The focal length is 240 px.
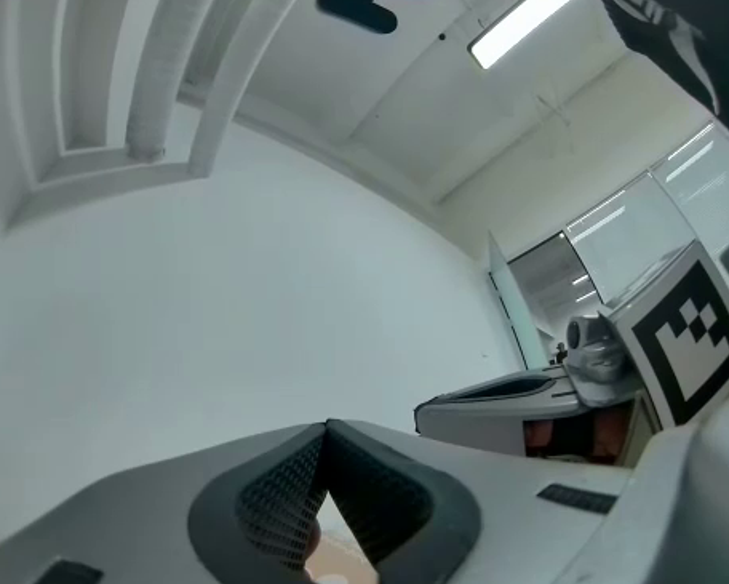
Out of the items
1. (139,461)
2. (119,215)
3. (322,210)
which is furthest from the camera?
(322,210)

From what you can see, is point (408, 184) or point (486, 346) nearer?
point (486, 346)

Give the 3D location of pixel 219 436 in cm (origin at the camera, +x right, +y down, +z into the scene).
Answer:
(-31.9, 32.7, 43.2)

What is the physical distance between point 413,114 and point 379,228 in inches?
49.96

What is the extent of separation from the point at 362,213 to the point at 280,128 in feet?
2.57

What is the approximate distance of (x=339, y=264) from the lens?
966 mm

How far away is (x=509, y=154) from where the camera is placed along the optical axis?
2225 mm

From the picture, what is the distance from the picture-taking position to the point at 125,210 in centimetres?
45.8

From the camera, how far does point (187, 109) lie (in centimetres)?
75.3

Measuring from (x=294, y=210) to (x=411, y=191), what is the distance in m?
1.75

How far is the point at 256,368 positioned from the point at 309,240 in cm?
52.9

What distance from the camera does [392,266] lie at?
1238 mm

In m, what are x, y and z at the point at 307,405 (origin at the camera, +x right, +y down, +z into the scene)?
(-0.153, 0.318, 0.619)

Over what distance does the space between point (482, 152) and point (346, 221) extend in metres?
1.99

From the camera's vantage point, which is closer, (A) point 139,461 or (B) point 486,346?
(A) point 139,461

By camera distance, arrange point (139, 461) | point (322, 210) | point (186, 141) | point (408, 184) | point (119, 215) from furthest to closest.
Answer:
point (408, 184) → point (322, 210) → point (186, 141) → point (119, 215) → point (139, 461)

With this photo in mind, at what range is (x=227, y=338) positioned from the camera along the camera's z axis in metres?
0.55

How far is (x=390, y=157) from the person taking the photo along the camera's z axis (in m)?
2.10

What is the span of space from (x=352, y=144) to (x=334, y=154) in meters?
0.41

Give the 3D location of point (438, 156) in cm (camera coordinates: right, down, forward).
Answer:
(74.7, -132.4, 218.1)

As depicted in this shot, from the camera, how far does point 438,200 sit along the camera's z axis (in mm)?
2634

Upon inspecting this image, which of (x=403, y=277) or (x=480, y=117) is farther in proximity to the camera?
(x=480, y=117)

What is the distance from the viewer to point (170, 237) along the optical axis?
531mm
